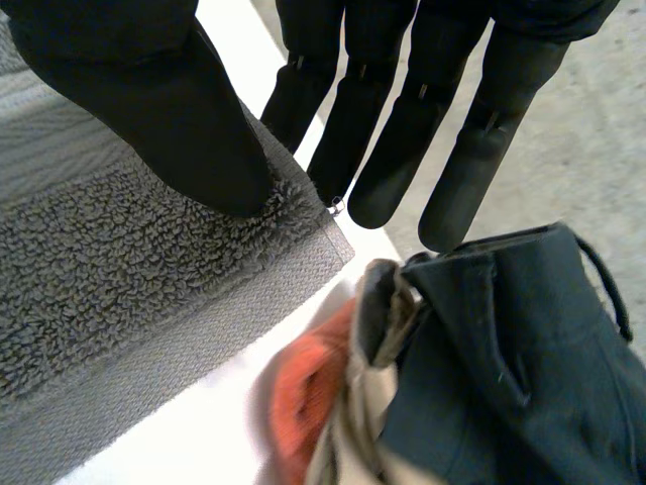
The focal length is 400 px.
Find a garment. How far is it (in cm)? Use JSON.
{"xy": [313, 363], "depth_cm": 21.4}
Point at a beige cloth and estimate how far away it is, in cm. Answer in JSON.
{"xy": [348, 457], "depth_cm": 17.8}
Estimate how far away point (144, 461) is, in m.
0.173
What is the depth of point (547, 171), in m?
0.497
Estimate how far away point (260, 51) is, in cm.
51.5
